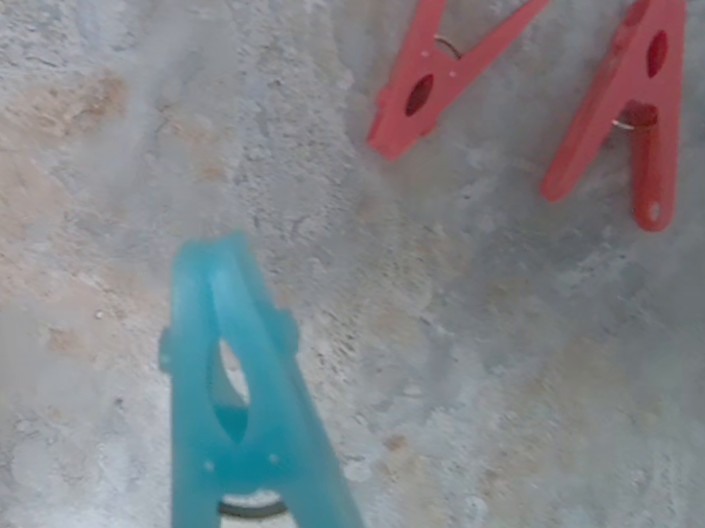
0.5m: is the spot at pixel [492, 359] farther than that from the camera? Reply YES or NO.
NO
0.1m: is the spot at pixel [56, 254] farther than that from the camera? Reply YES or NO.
YES
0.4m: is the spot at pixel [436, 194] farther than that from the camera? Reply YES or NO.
NO
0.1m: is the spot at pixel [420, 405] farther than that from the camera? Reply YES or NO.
YES
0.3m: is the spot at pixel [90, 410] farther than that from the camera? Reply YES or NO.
NO
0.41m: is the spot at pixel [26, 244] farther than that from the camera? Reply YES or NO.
NO
